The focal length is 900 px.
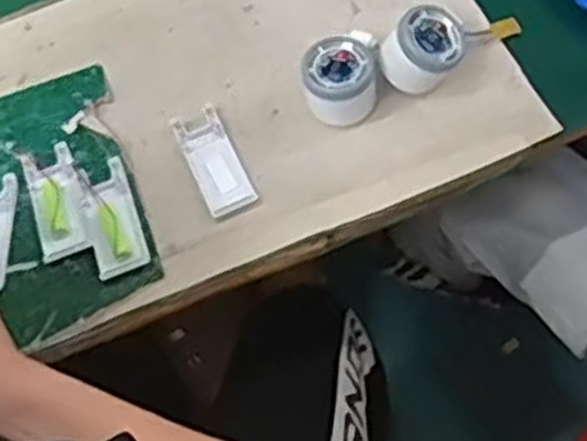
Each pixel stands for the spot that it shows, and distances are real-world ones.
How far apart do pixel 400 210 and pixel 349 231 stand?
0.147 feet

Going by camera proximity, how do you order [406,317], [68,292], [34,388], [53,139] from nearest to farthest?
1. [34,388]
2. [68,292]
3. [53,139]
4. [406,317]

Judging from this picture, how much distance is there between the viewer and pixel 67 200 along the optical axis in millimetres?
755

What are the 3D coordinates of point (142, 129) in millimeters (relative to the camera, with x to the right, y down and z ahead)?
(-131, -80, 789)

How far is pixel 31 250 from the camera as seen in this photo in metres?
0.740

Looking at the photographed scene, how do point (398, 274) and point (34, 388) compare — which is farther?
point (398, 274)

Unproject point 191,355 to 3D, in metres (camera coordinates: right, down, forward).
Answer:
(-0.167, 0.220, 1.513)

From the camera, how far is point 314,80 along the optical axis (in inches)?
28.83

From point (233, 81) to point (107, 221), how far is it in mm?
170

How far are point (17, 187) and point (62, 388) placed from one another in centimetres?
25.4

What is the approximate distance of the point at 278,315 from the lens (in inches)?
37.78

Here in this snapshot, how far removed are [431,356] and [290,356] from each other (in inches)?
22.12

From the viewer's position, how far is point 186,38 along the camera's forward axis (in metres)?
0.835

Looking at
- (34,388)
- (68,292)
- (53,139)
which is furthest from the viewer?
(53,139)

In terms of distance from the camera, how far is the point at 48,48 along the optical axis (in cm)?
85.3

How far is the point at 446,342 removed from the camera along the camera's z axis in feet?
4.815

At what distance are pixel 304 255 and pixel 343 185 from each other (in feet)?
0.218

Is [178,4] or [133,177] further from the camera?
[178,4]

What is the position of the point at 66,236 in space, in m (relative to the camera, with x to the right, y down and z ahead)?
(-0.182, 0.012, 0.738)

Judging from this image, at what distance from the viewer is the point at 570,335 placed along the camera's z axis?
892 mm

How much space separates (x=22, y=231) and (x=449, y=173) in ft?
1.156

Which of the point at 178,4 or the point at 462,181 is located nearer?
the point at 462,181

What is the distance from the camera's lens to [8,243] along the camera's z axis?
749 mm
